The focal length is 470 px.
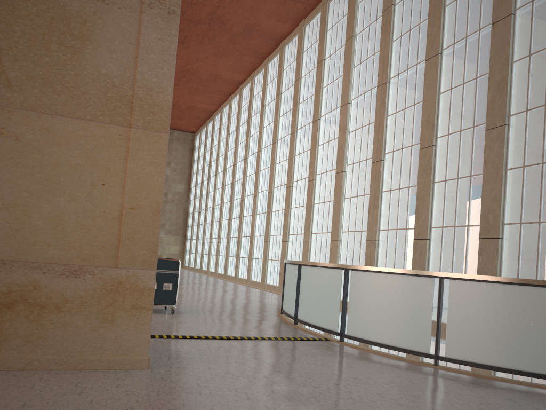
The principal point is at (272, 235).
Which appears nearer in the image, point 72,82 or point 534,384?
point 72,82

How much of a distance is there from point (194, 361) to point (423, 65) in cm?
1592

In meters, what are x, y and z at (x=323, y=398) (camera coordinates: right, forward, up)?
(0.66, 6.17, -2.12)

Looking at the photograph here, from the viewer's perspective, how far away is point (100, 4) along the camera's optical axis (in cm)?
684

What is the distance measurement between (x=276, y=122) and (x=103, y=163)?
2758 cm

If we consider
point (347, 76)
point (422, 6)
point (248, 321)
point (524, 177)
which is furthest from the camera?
point (347, 76)

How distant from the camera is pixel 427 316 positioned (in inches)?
355

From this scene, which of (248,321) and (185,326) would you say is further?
(248,321)

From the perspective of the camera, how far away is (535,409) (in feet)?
21.1

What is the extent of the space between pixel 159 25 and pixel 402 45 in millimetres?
15830

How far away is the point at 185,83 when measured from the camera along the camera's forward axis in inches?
1720

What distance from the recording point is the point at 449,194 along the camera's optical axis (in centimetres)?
1671

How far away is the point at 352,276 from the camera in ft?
34.7

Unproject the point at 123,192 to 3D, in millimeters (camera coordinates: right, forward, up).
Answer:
(-2192, 6915, 629)

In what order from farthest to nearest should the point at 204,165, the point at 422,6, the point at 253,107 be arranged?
the point at 204,165 → the point at 253,107 → the point at 422,6

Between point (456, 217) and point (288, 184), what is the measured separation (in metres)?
15.2

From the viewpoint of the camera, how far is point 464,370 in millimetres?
8554

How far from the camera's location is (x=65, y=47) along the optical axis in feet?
21.9

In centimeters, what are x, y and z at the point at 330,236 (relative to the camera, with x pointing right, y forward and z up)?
(300, 2472, -1)

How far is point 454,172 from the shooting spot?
16.6 meters

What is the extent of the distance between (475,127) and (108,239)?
13.4 m

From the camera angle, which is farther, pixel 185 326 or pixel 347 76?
pixel 347 76

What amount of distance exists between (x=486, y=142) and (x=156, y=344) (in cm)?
1212
